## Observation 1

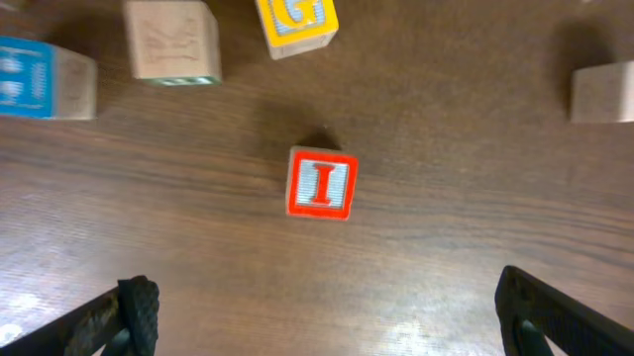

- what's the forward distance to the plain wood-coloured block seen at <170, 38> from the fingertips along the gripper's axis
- 73 mm
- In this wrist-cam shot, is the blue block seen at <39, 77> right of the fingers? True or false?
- false
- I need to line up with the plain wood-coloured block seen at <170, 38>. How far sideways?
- 60 mm to the left
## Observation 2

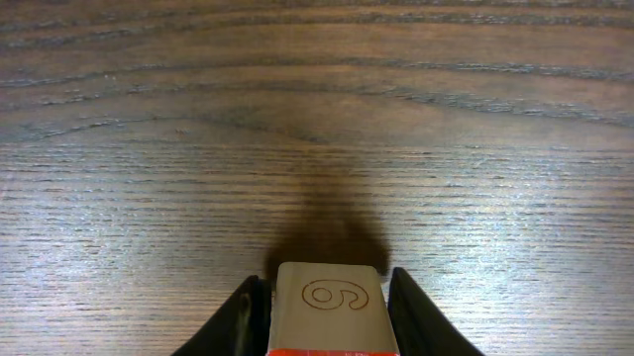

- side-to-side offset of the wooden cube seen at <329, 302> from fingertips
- 4 mm to the right
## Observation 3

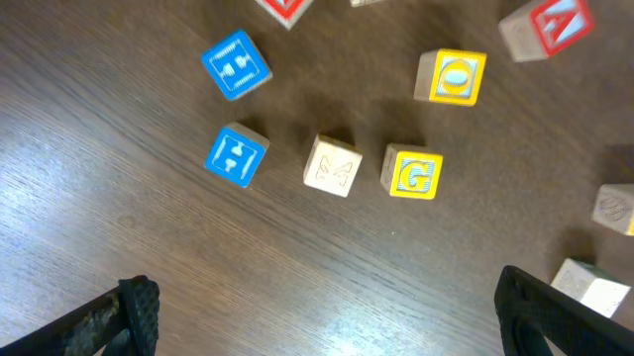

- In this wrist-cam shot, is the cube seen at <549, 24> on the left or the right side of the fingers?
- right
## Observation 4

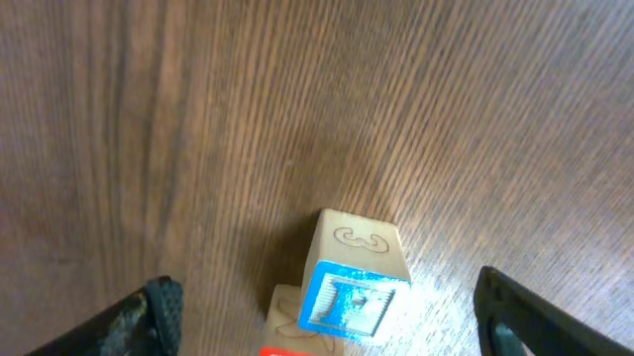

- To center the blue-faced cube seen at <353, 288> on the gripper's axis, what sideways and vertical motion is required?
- 12 mm to the right and 0 mm up
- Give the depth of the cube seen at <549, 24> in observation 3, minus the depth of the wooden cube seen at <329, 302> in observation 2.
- 109 mm
